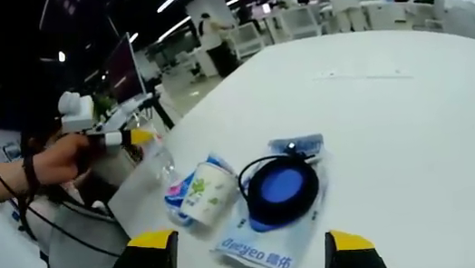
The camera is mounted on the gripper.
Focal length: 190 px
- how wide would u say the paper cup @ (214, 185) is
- Approximately 5.9 cm
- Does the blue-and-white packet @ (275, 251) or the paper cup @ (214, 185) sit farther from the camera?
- The paper cup
